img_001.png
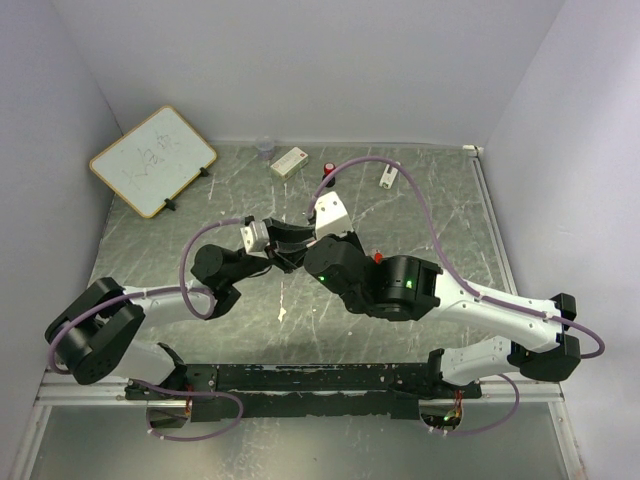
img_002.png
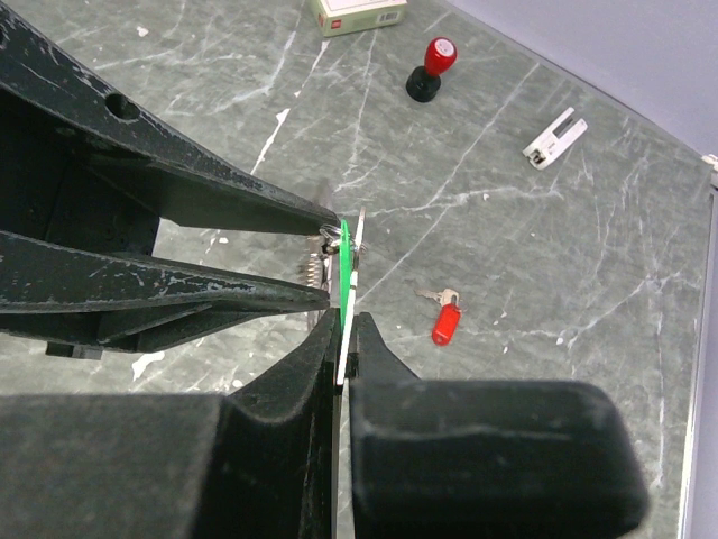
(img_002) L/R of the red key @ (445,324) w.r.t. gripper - Right
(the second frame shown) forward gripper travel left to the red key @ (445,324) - 6.9 inches
